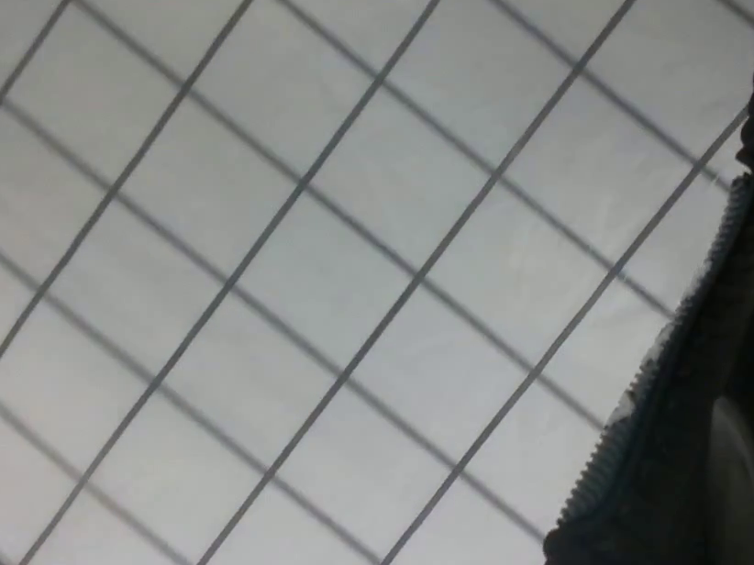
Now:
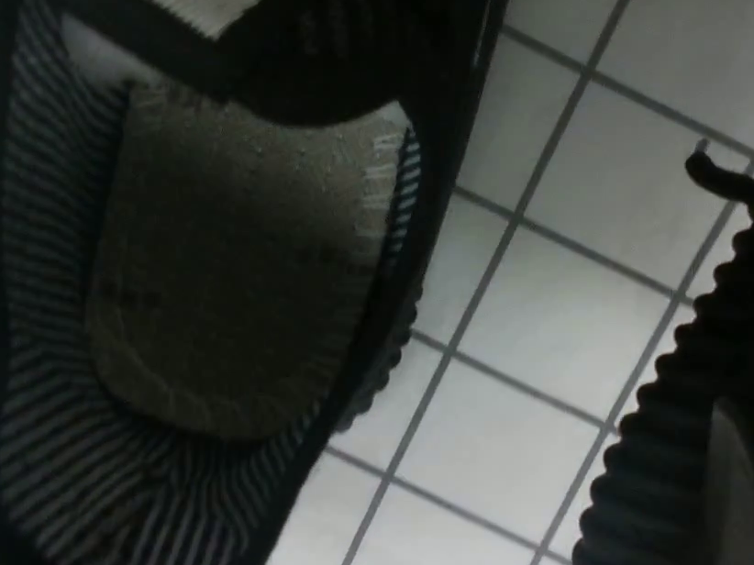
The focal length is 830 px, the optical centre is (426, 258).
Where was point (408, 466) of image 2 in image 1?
out of view
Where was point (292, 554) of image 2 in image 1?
out of view
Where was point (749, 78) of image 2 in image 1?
out of view
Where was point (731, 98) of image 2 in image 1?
out of view
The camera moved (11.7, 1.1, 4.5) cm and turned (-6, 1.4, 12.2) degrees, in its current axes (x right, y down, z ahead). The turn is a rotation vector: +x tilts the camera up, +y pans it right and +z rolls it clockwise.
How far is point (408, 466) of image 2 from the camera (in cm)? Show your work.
Same point in image 1: out of view, so can't triangulate
Depth: about 23.4 cm
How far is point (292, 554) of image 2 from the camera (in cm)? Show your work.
Same point in image 1: out of view, so can't triangulate
Depth: about 24.1 cm
